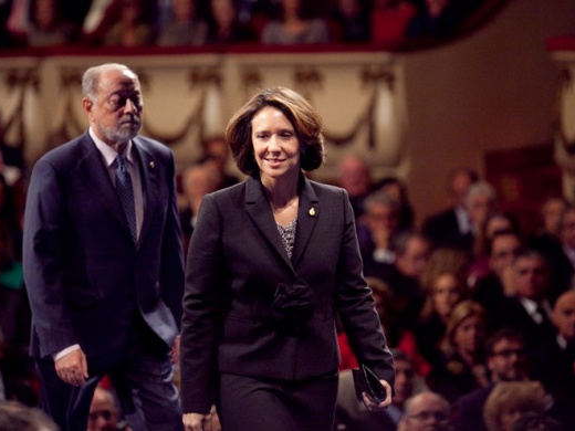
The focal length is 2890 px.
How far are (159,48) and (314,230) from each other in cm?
1236

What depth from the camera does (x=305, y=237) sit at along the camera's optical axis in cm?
814

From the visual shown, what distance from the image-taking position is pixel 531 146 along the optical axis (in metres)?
20.7

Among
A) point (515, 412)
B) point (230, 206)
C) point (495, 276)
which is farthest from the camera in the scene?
point (495, 276)

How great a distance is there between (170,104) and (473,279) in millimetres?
5221

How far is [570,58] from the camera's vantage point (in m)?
18.3

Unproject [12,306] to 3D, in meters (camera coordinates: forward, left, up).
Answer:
(14.58, 1.39, -0.46)

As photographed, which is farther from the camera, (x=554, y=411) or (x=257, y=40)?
(x=257, y=40)

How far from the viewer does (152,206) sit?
9591 mm

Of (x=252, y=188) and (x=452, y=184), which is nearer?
(x=252, y=188)

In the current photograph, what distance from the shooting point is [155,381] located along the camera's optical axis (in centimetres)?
952

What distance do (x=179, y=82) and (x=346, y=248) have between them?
12.5 m

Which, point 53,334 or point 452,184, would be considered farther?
point 452,184

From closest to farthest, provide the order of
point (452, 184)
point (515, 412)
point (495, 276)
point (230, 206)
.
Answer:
point (230, 206) → point (515, 412) → point (495, 276) → point (452, 184)

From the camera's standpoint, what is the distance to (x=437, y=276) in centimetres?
1486

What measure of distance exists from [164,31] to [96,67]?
11.1m

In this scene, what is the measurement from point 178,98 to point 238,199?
41.2ft

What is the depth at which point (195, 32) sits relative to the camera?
804 inches

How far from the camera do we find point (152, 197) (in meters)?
9.61

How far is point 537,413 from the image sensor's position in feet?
40.5

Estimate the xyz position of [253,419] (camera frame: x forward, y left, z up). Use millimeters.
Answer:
(7957, 93, -561)

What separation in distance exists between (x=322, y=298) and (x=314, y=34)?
11.6 m

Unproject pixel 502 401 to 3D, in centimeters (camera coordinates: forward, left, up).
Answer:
(1245, -93, -80)
